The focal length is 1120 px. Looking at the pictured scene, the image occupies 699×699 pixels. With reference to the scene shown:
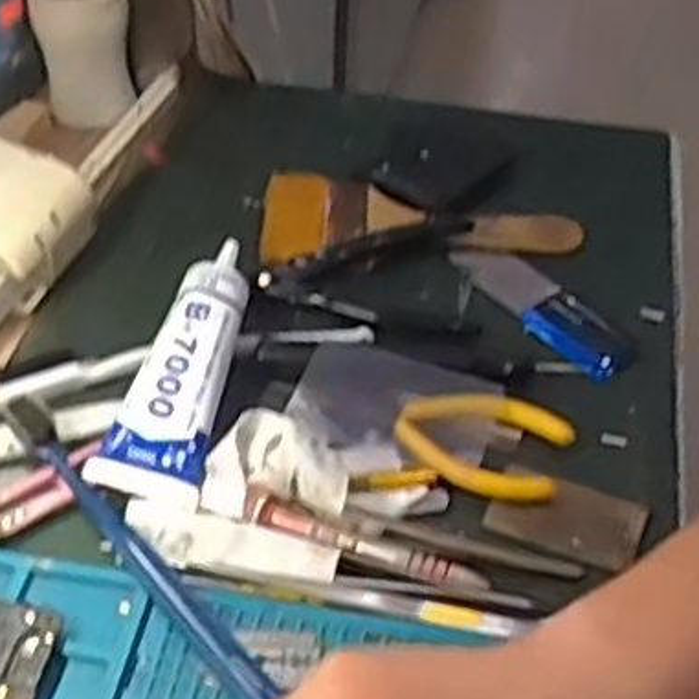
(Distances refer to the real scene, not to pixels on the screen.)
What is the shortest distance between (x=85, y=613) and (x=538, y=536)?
17.6 cm

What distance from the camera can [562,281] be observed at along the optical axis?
564mm

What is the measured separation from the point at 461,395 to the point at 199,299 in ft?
0.40

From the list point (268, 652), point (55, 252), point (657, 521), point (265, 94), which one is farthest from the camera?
point (265, 94)

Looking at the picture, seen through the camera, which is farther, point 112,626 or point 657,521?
point 657,521

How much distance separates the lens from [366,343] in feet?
1.67

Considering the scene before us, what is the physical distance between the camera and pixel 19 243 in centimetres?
50.1

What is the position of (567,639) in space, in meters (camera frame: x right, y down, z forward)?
(0.065, 0.086, 0.334)

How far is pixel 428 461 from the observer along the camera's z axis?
466 millimetres

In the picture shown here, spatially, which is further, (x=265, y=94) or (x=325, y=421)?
(x=265, y=94)

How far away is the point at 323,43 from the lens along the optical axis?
4.198 ft

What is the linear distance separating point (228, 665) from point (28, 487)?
0.398 feet

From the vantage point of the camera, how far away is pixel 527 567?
0.43m

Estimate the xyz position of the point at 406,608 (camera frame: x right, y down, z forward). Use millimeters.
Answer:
(21, 96, 418)

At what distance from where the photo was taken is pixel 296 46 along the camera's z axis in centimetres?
127.1

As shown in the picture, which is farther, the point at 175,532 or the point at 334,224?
the point at 334,224

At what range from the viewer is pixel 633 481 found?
46.7cm

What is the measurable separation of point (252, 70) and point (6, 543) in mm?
355

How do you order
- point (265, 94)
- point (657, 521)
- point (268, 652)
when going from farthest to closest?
1. point (265, 94)
2. point (657, 521)
3. point (268, 652)

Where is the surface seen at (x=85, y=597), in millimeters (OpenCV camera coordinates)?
(-98, 92, 419)

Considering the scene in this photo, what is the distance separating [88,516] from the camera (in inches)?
17.42

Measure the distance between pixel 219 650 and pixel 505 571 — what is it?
0.11m

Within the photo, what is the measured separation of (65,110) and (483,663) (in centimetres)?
43.8
